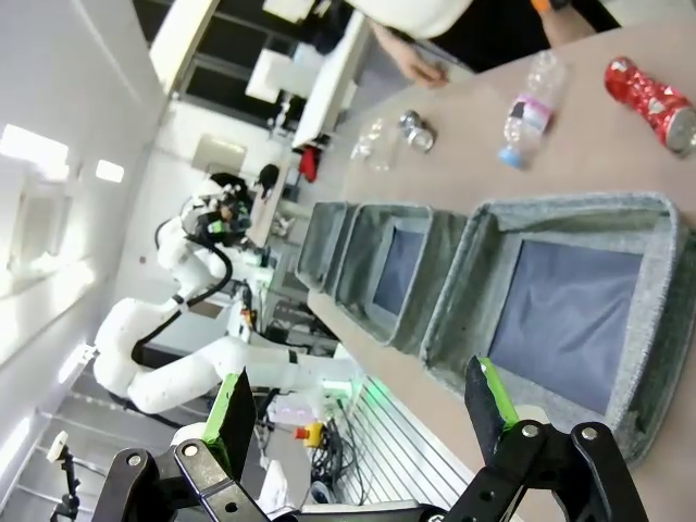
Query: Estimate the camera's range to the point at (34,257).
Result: 2.475 meters
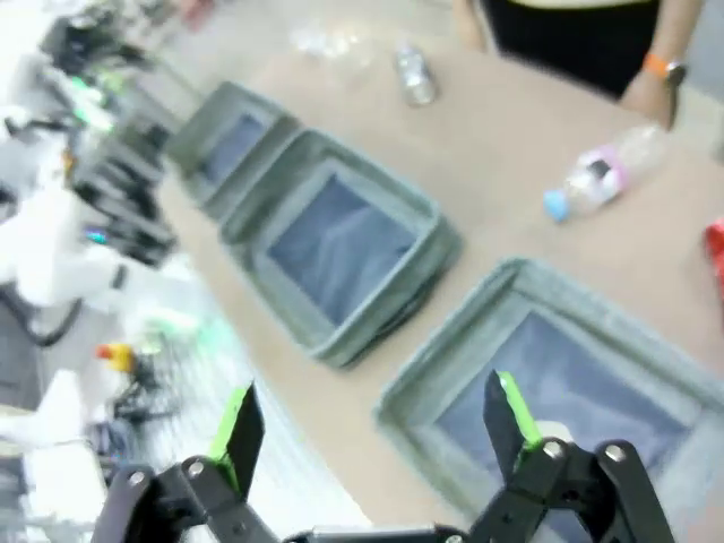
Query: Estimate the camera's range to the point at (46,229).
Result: 0.604 meters
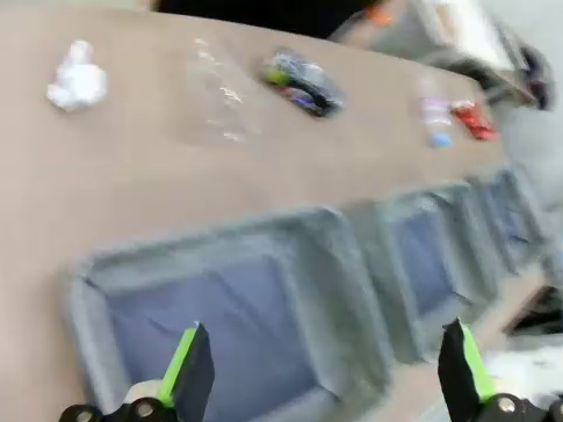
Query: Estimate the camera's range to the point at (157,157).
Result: 0.428 meters
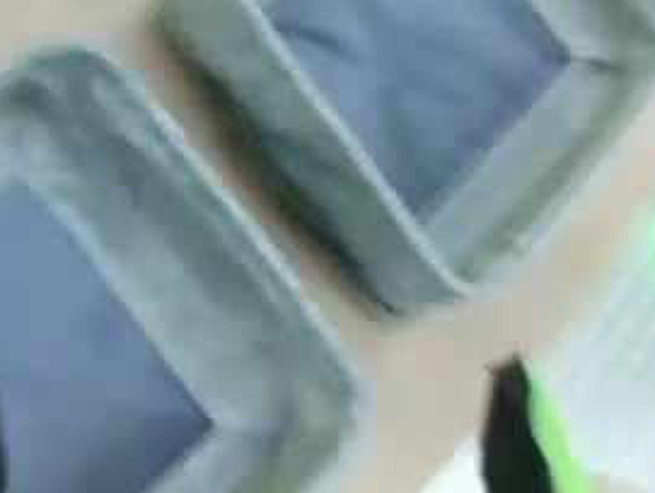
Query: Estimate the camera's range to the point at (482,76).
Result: 0.551 meters
